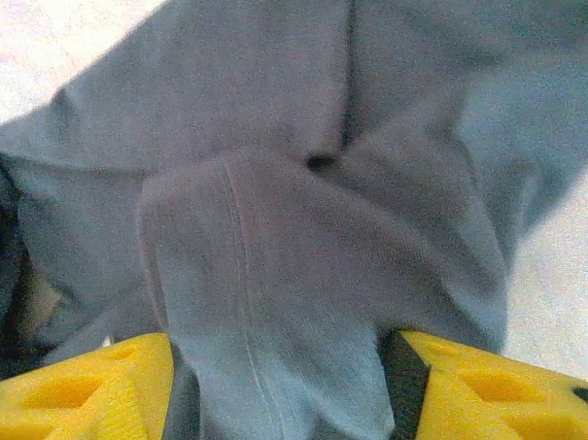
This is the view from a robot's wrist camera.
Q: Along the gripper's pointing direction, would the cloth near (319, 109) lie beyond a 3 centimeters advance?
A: Yep
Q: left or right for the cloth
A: My answer: right.
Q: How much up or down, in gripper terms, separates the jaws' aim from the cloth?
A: It's 4.6 centimeters up.
